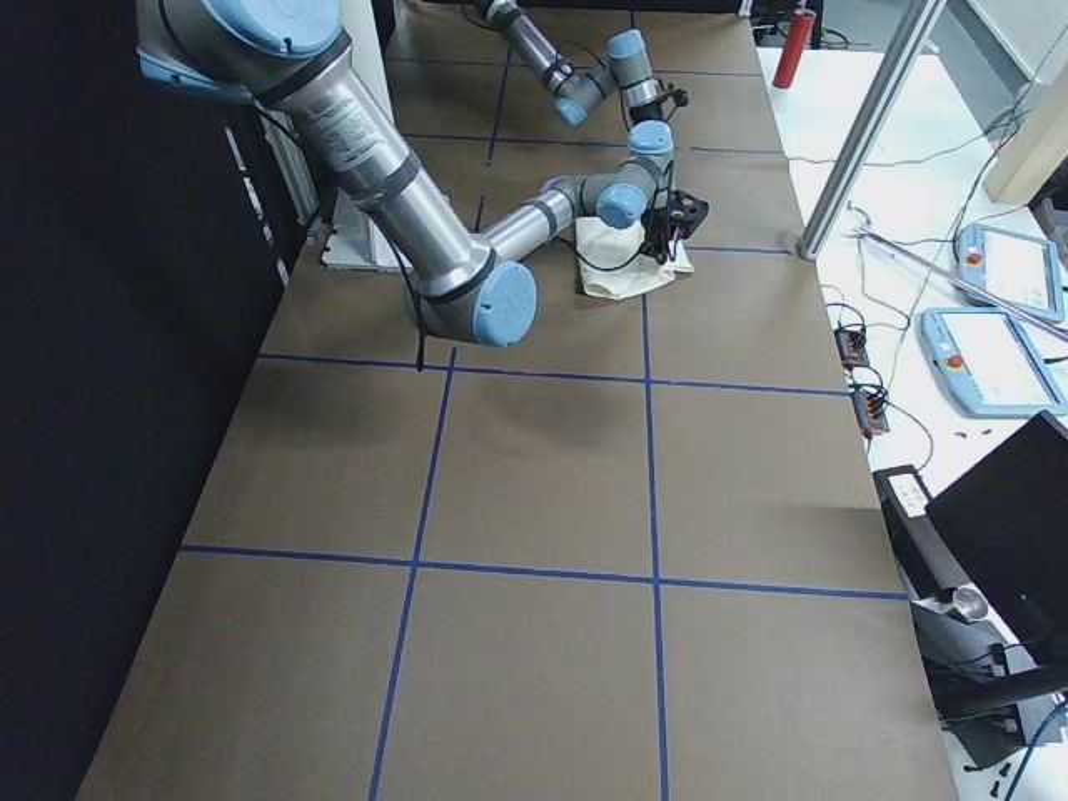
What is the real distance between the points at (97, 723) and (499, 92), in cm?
175.5
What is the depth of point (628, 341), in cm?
129.6
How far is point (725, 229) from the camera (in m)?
1.500
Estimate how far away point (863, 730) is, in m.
0.880
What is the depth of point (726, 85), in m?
1.870
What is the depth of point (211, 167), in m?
1.112
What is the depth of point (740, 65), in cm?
193.8
